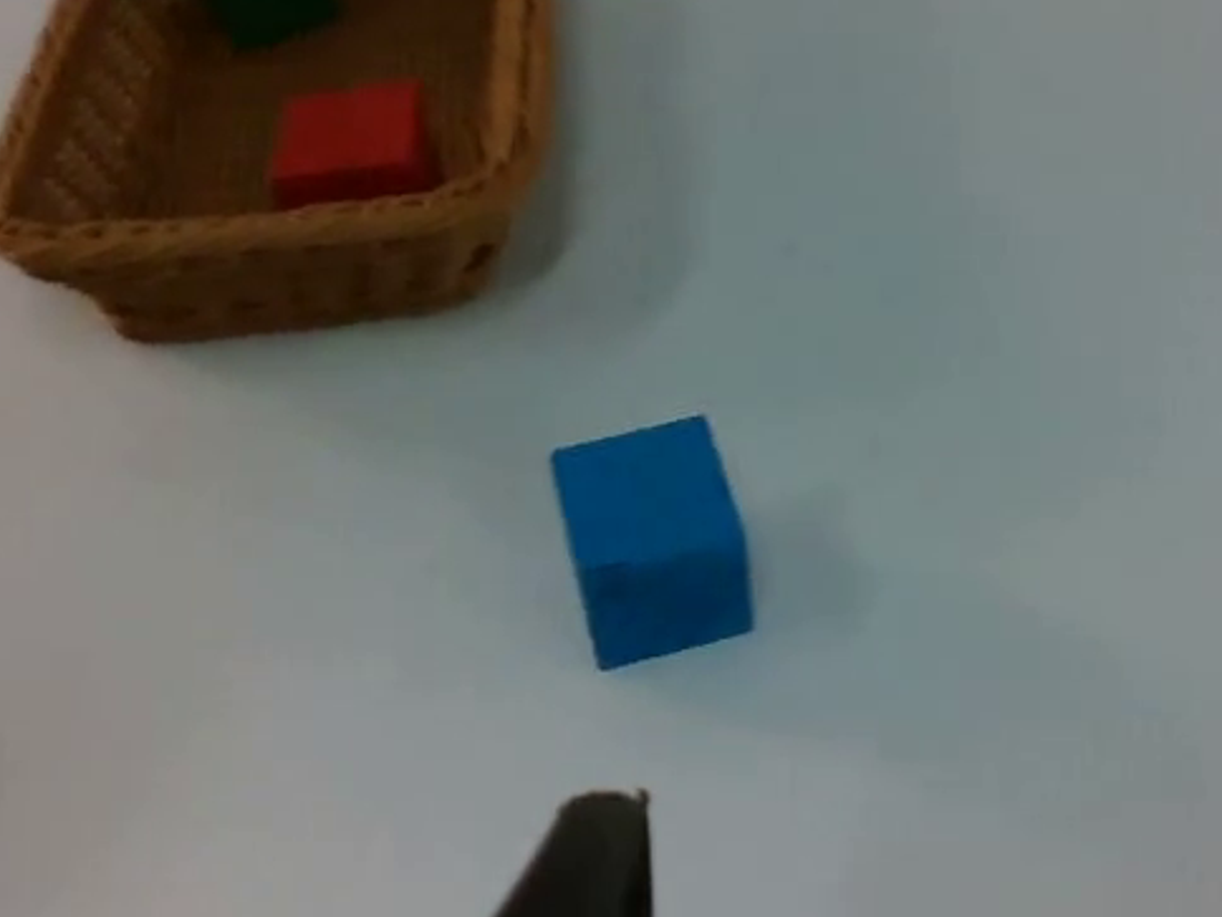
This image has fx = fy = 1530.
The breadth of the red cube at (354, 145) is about 5 cm.
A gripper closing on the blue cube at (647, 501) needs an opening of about 5 cm.
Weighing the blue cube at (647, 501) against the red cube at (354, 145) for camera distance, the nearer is the blue cube.
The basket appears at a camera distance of 60 cm.
